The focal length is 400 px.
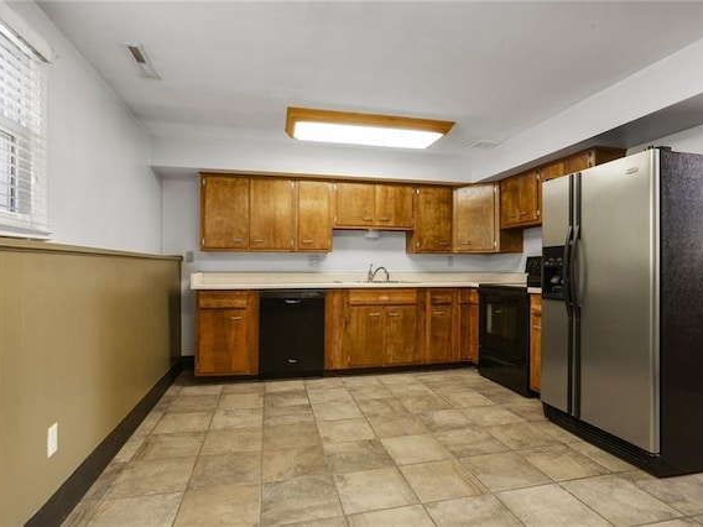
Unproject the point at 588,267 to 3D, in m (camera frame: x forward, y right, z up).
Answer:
(2.57, 1.54, -0.03)

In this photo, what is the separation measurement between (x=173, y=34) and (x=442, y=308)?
3496 millimetres

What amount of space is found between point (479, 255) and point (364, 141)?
241 centimetres

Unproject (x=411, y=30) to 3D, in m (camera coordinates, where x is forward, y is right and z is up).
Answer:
(2.24, 0.34, 1.31)

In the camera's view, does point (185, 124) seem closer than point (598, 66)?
No

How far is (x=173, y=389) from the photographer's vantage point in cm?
384

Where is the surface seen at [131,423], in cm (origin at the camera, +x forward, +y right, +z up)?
(276, -148, -108)

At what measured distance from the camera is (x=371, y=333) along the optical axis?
4.31 m

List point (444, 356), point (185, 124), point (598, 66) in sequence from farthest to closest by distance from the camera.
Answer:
point (444, 356) → point (185, 124) → point (598, 66)

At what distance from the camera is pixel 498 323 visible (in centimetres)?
402

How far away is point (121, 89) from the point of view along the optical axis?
10.0 ft

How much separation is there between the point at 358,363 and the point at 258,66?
2935 mm

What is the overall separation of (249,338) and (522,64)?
3.30 meters

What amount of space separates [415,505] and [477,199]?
3.70 metres

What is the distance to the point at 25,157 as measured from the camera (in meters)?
1.98

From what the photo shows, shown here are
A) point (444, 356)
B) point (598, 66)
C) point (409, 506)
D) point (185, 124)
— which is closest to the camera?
point (409, 506)

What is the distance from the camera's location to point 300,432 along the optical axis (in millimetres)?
2792

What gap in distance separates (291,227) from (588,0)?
10.6ft

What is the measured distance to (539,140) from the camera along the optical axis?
3.68 m

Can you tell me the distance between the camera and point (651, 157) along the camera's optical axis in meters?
2.16

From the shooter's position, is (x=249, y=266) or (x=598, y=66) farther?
(x=249, y=266)

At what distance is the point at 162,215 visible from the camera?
15.0ft

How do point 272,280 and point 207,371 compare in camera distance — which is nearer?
point 207,371
